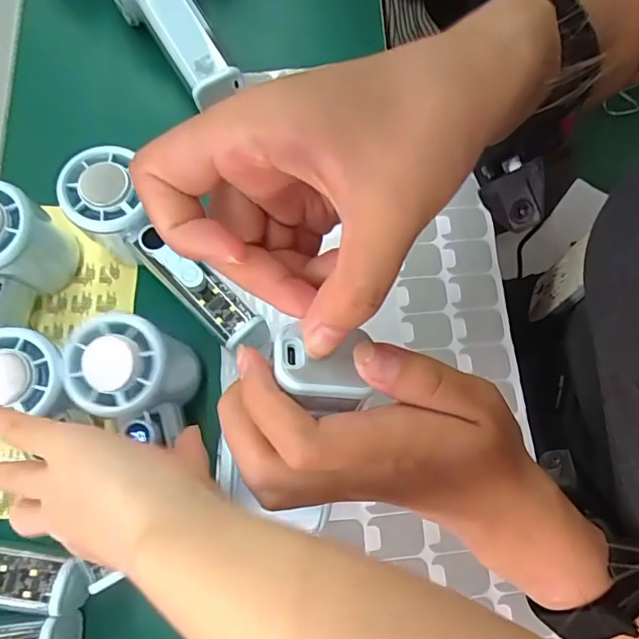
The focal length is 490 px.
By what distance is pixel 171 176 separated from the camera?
0.532ft

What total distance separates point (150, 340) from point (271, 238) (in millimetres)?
122

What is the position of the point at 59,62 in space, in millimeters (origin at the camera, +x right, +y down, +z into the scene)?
(-247, -243, 534)

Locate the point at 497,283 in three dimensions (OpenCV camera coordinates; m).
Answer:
(0.128, -0.024, 0.342)

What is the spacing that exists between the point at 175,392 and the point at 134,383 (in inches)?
1.43

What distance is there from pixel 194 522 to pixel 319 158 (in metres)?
0.128

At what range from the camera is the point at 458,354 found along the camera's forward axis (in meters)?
0.330

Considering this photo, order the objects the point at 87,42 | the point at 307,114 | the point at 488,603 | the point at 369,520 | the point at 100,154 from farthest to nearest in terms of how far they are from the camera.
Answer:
1. the point at 87,42
2. the point at 100,154
3. the point at 488,603
4. the point at 369,520
5. the point at 307,114

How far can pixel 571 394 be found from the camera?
35.2 cm

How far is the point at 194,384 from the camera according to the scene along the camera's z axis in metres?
0.323

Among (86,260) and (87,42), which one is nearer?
(86,260)

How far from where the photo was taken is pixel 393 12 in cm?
69.1

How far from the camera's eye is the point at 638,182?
0.232 m

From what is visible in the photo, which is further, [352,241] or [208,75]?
[208,75]

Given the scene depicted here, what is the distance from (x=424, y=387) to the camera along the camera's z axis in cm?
17.4

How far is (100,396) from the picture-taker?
0.917ft

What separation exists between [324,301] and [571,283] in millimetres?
307

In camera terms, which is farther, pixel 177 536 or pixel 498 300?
pixel 498 300

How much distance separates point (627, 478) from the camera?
22.3cm

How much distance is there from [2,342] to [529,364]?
1.230ft

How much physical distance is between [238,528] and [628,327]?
202mm

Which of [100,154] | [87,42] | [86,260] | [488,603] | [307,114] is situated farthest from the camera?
[87,42]

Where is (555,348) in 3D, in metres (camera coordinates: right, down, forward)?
(0.195, 0.025, 0.387)
